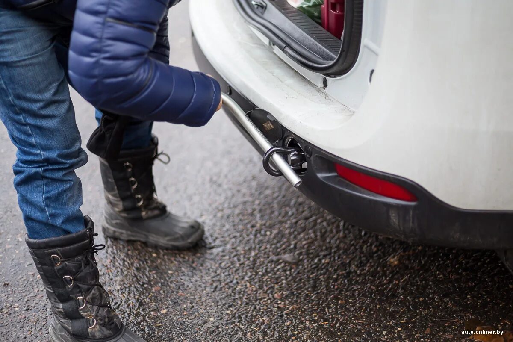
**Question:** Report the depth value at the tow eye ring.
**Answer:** 1.92 m

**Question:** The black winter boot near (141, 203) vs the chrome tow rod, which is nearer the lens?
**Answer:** The chrome tow rod

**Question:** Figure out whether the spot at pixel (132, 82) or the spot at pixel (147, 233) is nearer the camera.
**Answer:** The spot at pixel (132, 82)

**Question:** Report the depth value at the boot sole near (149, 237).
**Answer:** 2.41 m

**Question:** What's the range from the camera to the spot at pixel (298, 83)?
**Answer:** 2.04 m

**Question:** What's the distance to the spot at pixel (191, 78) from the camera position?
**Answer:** 1.82 m

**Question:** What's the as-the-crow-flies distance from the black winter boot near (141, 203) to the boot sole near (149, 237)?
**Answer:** 0.10 m

